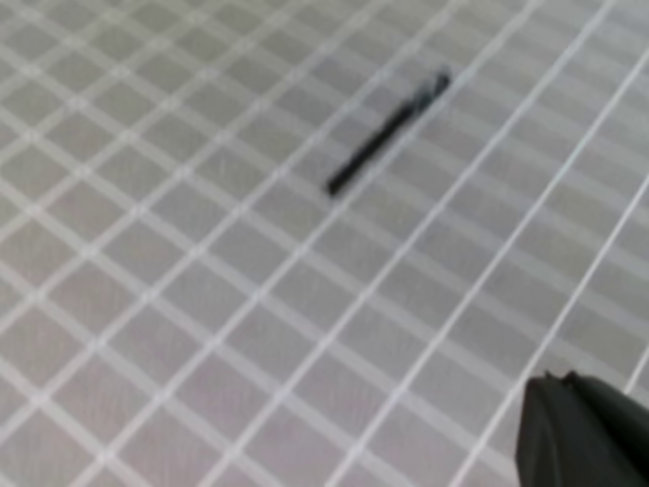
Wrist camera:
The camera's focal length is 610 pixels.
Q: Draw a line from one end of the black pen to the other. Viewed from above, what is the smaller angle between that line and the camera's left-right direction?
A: ~50°
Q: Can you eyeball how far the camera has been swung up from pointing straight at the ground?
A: ~31°
